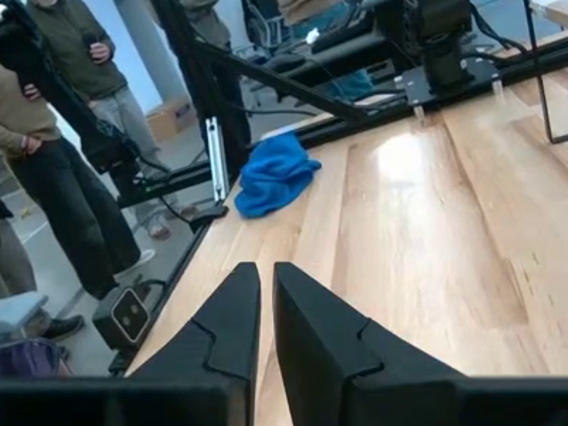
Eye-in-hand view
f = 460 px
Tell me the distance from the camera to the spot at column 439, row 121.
Around 64.8 cm
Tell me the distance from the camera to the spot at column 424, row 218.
Around 45.5 cm
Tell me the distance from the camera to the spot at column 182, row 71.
Around 74.4 cm
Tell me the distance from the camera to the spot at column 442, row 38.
Around 67.1 cm
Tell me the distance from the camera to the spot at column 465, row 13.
Around 64.6 cm
